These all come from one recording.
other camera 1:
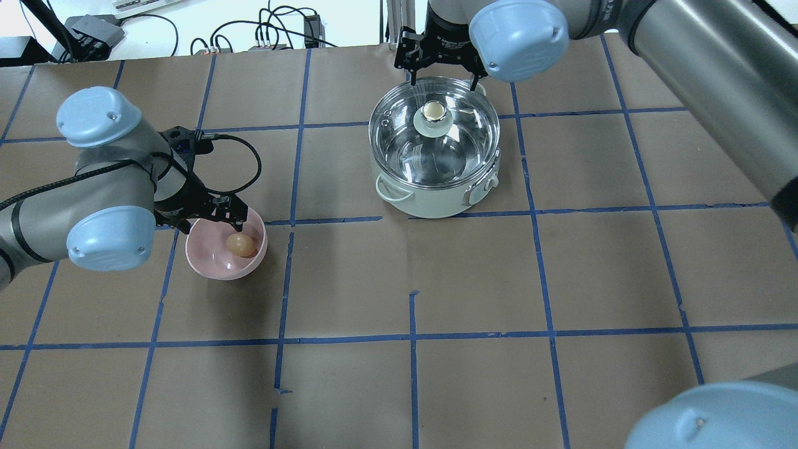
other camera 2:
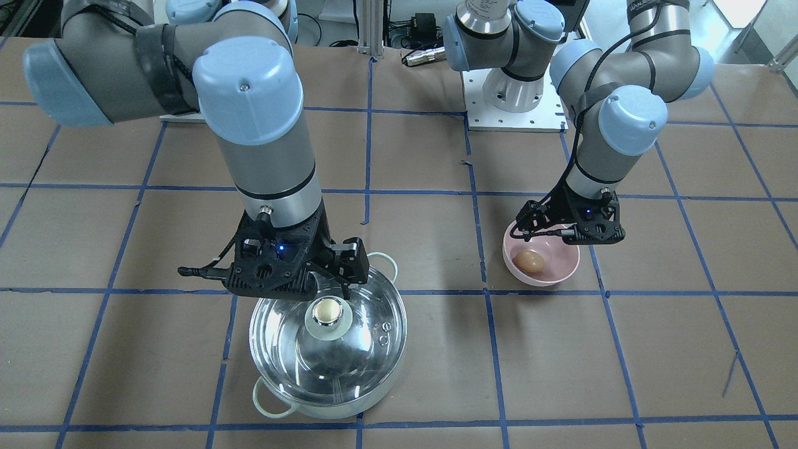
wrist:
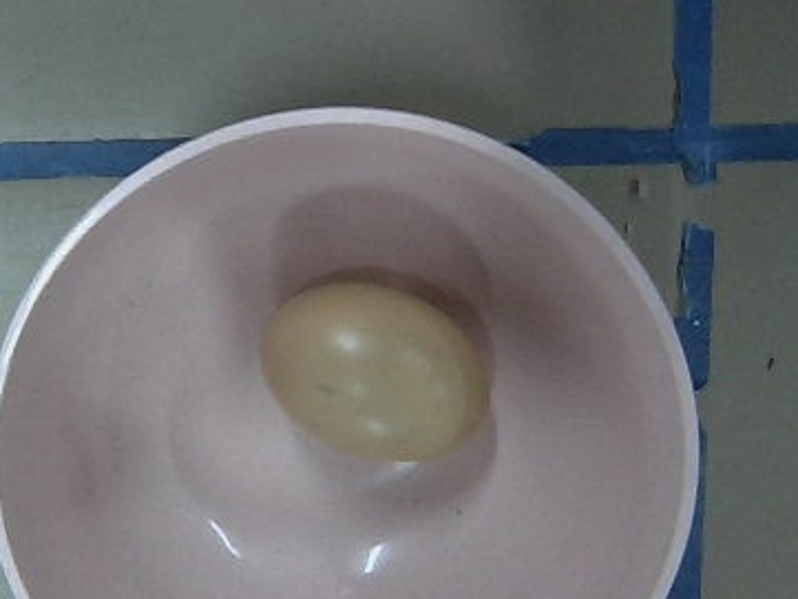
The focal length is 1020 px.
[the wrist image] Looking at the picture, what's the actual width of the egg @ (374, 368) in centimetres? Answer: 5.6
